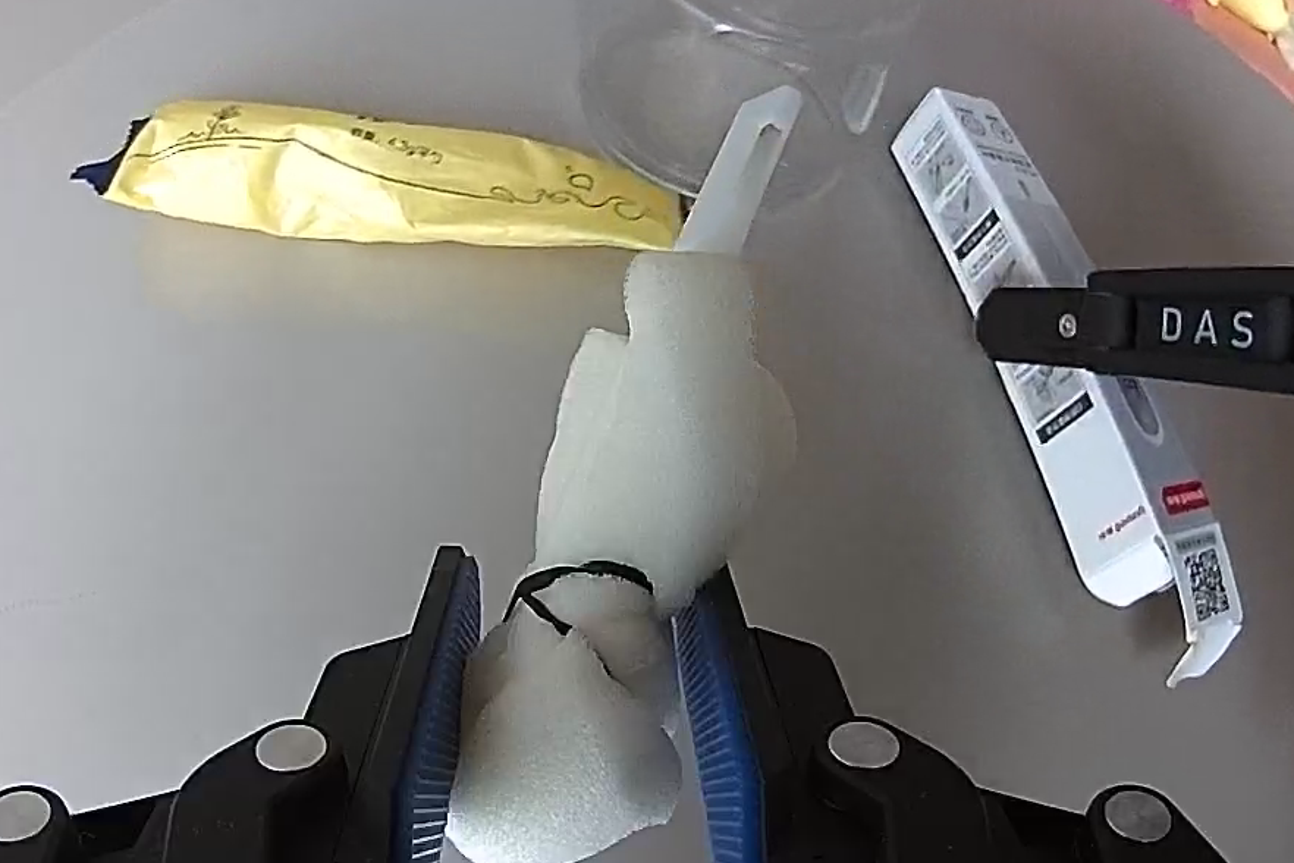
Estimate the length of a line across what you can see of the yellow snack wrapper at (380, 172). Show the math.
Actual span ≈ 2.8 cm
Edge pixels: (372, 243), (386, 120)
Span in pixels = √((386 − 372)² + (243 − 120)²) = 124 px
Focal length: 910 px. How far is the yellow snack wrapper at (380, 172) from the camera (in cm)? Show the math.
Depth = focal length × actual span / span in pixels = 910 × 2.8 / 124 = 20.5 cm
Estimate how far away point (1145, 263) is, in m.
0.269
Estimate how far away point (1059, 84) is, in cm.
32.0
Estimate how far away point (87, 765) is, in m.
0.139
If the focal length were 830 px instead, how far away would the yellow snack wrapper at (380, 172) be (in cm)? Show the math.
Depth = focal length × actual span / span in pixels = 830 × 2.8 / 124 = 18.7 cm
